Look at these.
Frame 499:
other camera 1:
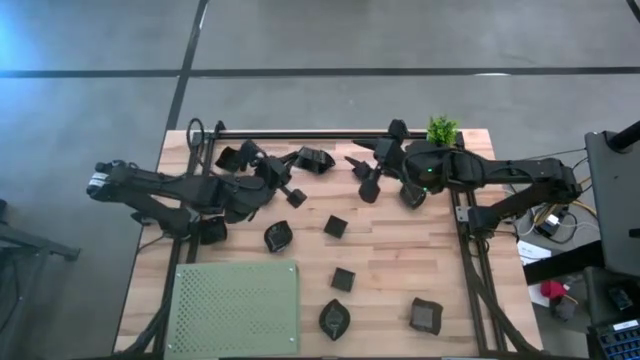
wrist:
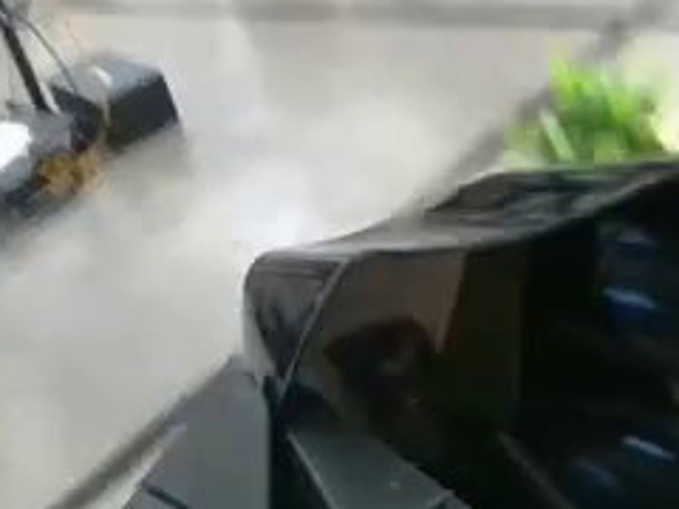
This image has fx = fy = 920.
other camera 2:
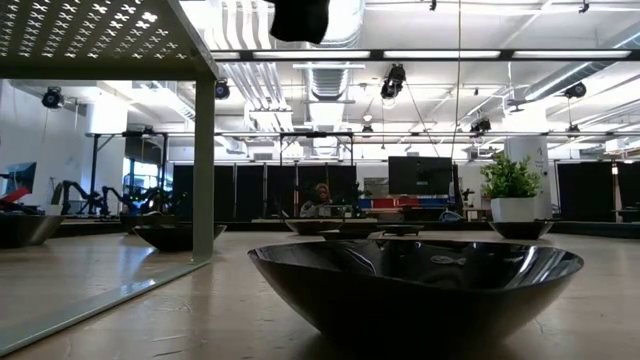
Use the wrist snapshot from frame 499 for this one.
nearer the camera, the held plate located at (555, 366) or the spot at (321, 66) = held plate located at (555, 366)
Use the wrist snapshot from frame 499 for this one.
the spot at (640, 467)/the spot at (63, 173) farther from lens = spot at (63, 173)
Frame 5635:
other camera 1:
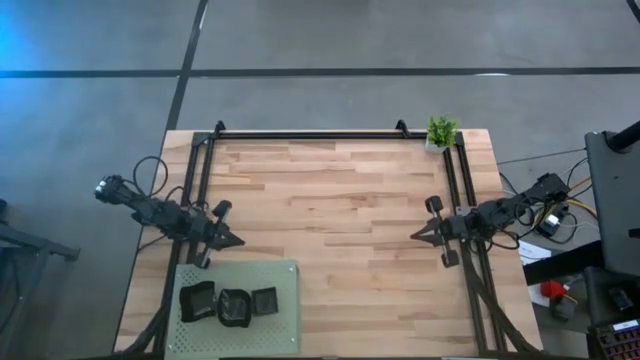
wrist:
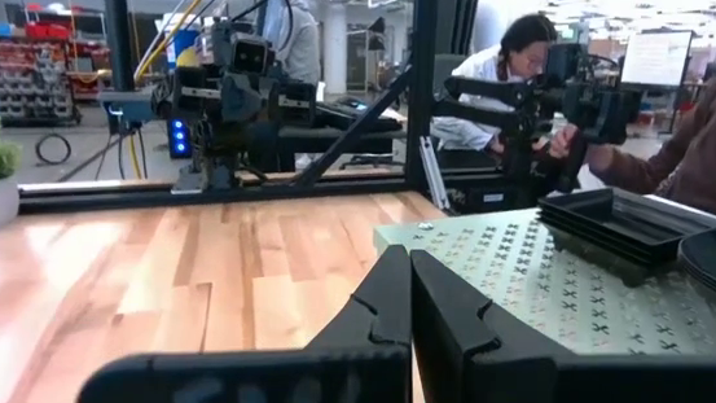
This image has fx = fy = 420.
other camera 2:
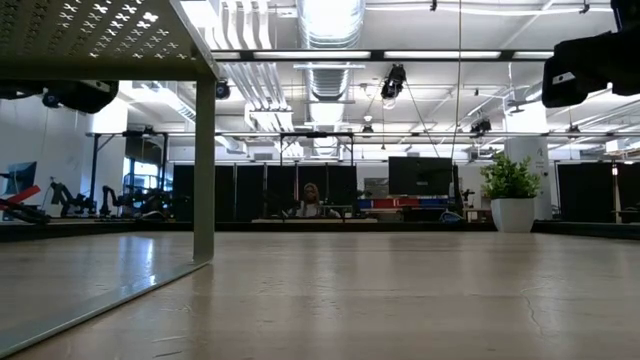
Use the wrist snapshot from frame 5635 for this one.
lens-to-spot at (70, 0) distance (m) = 3.77
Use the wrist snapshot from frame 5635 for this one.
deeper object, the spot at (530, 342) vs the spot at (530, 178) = spot at (530, 178)
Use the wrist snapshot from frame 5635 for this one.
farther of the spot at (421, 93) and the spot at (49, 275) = spot at (421, 93)
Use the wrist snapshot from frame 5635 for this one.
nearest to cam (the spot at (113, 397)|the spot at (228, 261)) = spot at (113, 397)
